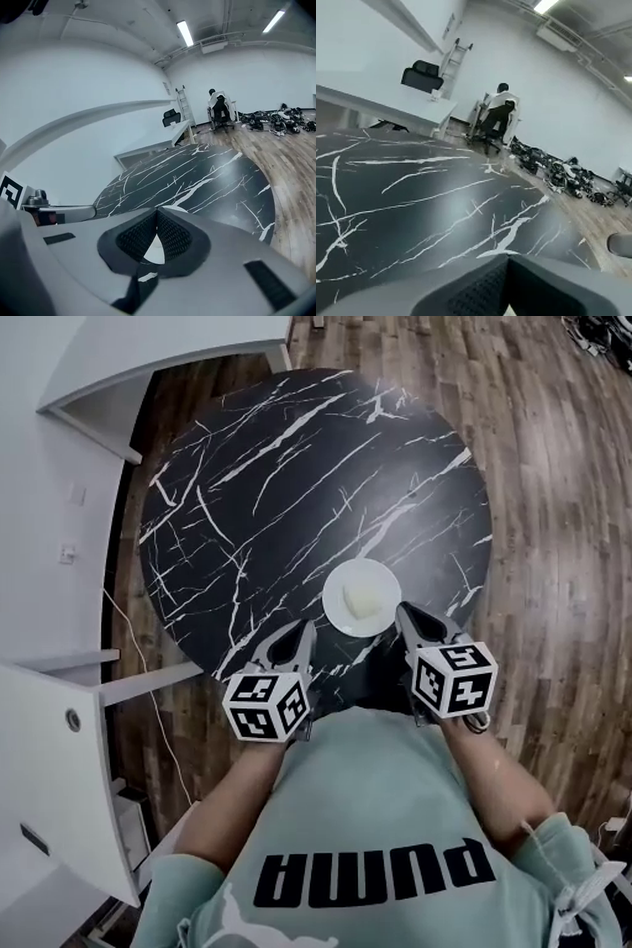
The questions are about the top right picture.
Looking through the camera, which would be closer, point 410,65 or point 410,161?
point 410,161

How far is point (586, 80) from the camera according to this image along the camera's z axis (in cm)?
390.1

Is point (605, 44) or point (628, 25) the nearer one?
point (628, 25)

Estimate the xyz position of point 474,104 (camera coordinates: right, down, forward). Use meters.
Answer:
(-0.007, -1.317, 4.244)

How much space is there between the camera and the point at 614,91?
386.1cm

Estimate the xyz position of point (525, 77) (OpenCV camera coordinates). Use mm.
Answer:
(1209, -2013, 4013)

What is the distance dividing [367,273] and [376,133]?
461 mm

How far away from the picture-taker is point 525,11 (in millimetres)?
3113

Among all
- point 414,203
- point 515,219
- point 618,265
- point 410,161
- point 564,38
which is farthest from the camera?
point 564,38

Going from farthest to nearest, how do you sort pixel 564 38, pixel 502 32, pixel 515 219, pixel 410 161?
pixel 502 32 → pixel 564 38 → pixel 410 161 → pixel 515 219

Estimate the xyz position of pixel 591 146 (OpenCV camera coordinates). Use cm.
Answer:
(346.1, -37.5, 442.0)

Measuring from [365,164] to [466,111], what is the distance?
408.7 cm

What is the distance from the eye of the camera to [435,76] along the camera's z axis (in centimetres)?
208.4

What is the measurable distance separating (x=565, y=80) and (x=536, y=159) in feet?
7.78

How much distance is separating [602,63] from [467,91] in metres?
3.50

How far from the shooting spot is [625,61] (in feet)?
10.95

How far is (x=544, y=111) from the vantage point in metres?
4.23

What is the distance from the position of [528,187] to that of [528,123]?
4.08 metres

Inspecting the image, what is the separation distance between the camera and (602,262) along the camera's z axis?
1.28 meters

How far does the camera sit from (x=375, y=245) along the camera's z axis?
219mm

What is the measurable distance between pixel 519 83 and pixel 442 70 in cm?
187.0

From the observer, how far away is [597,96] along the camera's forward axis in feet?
13.11
